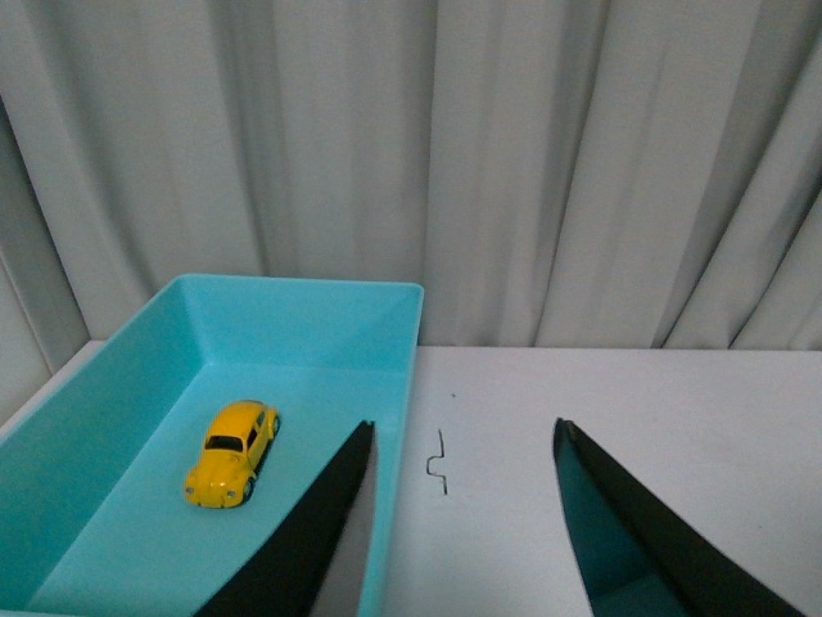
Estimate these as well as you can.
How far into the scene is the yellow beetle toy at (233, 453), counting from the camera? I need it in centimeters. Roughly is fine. 38 cm
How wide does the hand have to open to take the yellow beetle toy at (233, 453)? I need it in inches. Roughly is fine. 2 in
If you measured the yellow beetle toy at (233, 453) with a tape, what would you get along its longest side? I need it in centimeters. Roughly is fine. 9 cm
